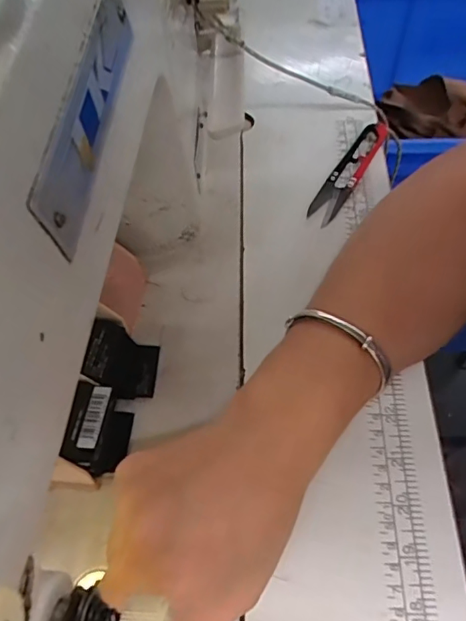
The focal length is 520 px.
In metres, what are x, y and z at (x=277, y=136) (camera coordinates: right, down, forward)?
(0.036, -0.141, 0.427)

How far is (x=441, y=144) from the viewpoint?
0.499 meters

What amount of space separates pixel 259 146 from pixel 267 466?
276 millimetres

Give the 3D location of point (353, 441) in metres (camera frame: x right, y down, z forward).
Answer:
(0.069, 0.075, 0.293)

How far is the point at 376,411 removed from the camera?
301mm

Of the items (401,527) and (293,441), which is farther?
(401,527)

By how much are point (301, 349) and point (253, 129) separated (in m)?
0.236

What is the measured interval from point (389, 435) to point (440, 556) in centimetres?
6.6

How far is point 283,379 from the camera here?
0.259 m

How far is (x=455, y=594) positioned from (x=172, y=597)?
147 millimetres

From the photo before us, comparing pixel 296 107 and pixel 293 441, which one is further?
pixel 296 107

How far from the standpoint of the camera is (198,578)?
200mm

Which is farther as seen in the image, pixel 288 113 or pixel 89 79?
pixel 288 113

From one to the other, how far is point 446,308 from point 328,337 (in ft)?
0.267

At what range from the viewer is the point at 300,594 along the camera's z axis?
9.99 inches

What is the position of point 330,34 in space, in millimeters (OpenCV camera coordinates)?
(93, -262, 501)

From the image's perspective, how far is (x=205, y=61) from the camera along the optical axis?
1.309 feet

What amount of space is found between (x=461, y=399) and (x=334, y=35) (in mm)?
746

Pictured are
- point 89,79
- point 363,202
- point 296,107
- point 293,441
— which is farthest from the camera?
point 296,107

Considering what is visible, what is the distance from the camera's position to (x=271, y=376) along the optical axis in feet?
0.869

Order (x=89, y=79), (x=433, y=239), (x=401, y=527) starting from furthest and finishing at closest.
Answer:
(x=433, y=239) → (x=401, y=527) → (x=89, y=79)

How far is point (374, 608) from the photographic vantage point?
249mm

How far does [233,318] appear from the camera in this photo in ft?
1.109
